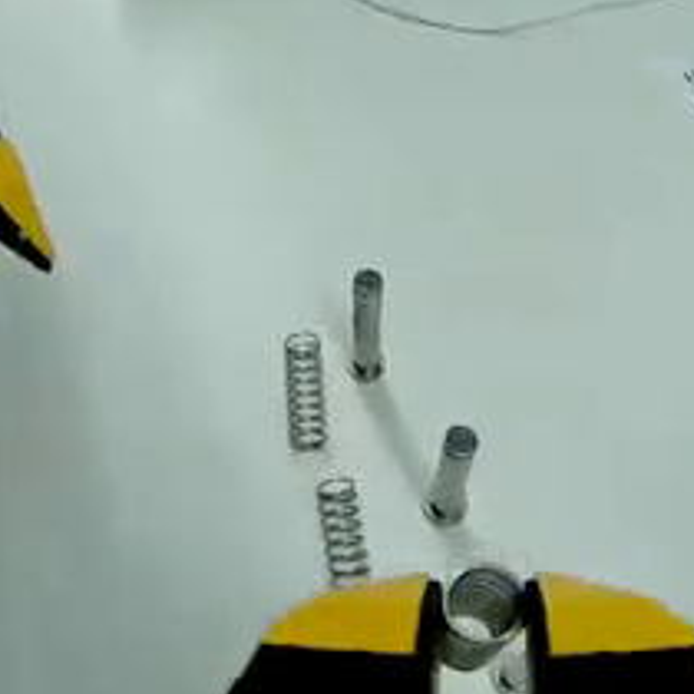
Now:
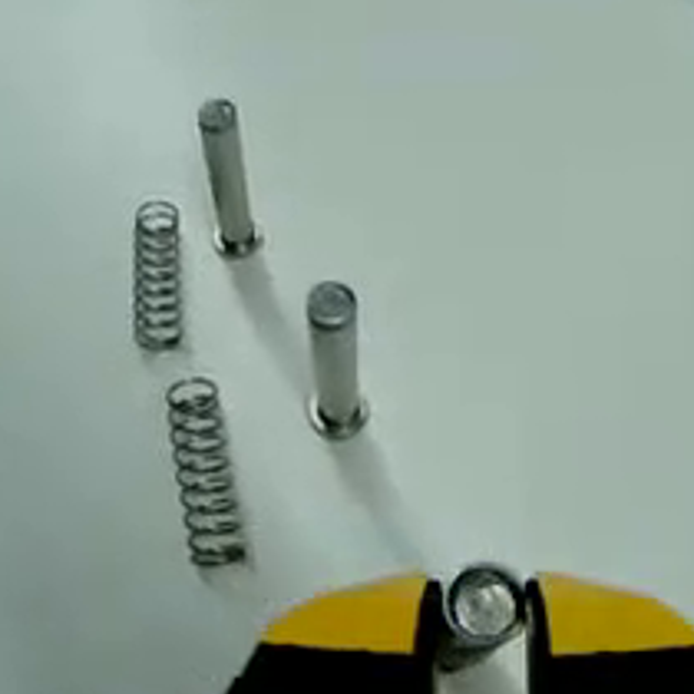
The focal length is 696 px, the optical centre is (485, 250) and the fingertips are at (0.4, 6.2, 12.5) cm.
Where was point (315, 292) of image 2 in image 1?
[450, 434]
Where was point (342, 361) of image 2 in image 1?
[458, 476]
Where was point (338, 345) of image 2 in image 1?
[459, 468]
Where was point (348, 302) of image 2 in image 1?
[473, 442]
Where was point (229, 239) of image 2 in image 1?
[361, 366]
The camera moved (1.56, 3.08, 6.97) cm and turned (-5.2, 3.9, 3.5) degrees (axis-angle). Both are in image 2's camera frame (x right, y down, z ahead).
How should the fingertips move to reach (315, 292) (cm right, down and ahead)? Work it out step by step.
Match in image 1: (450, 434)
Lens distortion: small
Without the rotation = (450, 434) rotated by (5.2, -3.9, -3.5) degrees = (413, 372)
Parallax in x = 413 - 315 = 98 px
Pixels from centre = 413 - 485 = -72 px
Depth = (focal length * move right - pixels from centre * move ahead) / parallax = (696 * 1.56 - (-72) * 6.97) / 98 = (1085.76 - (-501.84)) / 98 = 1587.6 / 98 = 16.2 cm
Right of the camera = (x - centre x) * depth / focal length = (315 - 485) * 16.2 / 696 = -4.0 cm
Down from the camera = (y - centre y) * depth / focal length = (292 - 250) * 16.2 / 696 = 1.0 cm
Offset = (right, down, depth) - fingertips = (-4.0, 1.0, 16.2) - (0.4, 6.2, 12.5) = (-4.4, -5.2, 3.7) cm
Between the fingers? no
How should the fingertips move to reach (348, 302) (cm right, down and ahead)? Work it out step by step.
Match in image 1: (473, 442)
Lens distortion: small
Without the rotation = (473, 442) rotated by (5.2, -3.9, -3.5) degrees = (436, 378)
Parallax in x = 436 - 348 = 88 px
Pixels from centre = 436 - 485 = -49 px
Depth = (focal length * move right - pixels from centre * move ahead) / parallax = (696 * 1.56 - (-49) * 6.97) / 88 = (1085.76 - (-341.53)) / 88 = 1427.29 / 88 = 16.2 cm
Right of the camera = (x - centre x) * depth / focal length = (348 - 485) * 16.2 / 696 = -3.2 cm
Down from the camera = (y - centre y) * depth / focal length = (302 - 250) * 16.2 / 696 = 1.2 cm
Offset = (right, down, depth) - fingertips = (-3.2, 1.2, 16.2) - (0.4, 6.2, 12.5) = (-3.6, -5.0, 3.7) cm
Between the fingers? no
